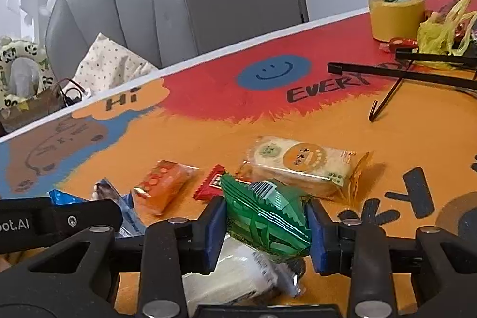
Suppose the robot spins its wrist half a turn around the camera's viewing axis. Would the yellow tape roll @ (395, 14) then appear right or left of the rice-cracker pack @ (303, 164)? Left
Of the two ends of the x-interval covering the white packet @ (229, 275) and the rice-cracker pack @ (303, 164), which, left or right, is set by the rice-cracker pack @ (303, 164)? Right
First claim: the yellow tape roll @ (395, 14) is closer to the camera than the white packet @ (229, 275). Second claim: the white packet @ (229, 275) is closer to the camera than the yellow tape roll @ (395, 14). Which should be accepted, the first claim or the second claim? The second claim
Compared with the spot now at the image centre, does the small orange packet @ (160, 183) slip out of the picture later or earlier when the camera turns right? Earlier
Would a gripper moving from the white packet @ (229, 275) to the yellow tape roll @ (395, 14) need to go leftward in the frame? No
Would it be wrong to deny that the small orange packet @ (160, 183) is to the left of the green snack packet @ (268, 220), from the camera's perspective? Yes
